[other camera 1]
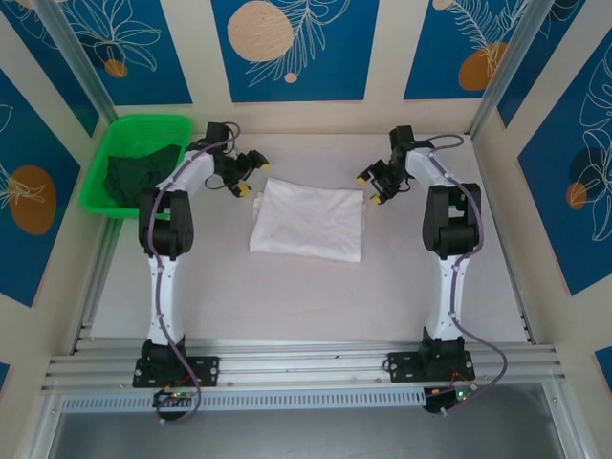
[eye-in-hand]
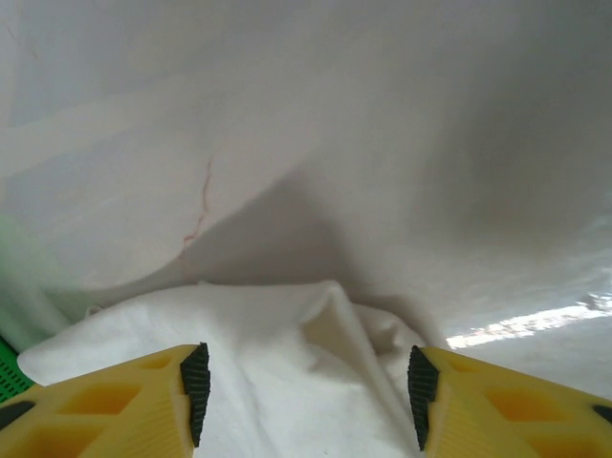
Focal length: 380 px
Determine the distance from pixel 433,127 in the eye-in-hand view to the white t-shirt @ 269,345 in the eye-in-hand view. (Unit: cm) 9.1 cm
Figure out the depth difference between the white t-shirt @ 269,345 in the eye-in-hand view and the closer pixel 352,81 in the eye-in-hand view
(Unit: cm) 4.4 cm
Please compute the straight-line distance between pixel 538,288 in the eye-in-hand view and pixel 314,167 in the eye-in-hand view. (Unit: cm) 6.7 cm
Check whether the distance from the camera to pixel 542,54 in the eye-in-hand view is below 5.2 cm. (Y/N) N
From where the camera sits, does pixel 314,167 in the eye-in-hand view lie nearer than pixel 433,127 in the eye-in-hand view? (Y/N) N
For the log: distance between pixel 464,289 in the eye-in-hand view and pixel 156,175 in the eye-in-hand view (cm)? 11.7 cm
